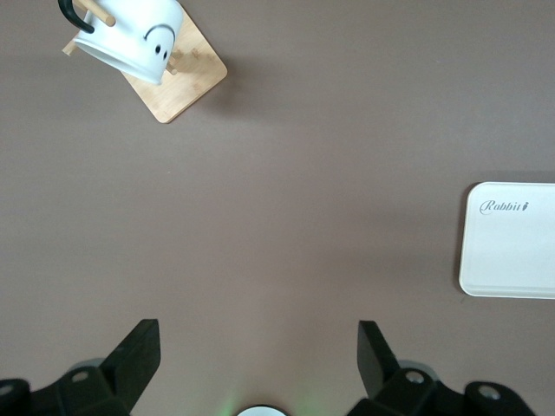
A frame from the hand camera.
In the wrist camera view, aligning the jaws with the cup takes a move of 13.9 cm to the left and 21.7 cm up.
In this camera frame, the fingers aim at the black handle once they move up.
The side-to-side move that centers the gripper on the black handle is 18.5 cm to the left.
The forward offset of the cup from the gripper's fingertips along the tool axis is 20.0 cm.
